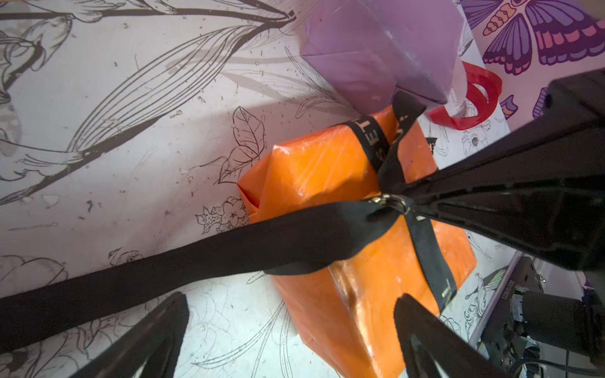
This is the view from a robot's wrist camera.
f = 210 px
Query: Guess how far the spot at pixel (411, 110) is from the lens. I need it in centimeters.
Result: roughly 14.2 centimeters
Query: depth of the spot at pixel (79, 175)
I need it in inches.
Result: roughly 5.1 inches
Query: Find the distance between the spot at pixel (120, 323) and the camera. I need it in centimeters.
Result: roughly 12.8 centimeters
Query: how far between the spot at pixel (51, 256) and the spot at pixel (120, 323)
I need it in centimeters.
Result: roughly 5.2 centimeters
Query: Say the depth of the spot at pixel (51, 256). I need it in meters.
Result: roughly 0.119 meters
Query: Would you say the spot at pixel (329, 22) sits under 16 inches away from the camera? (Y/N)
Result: Y
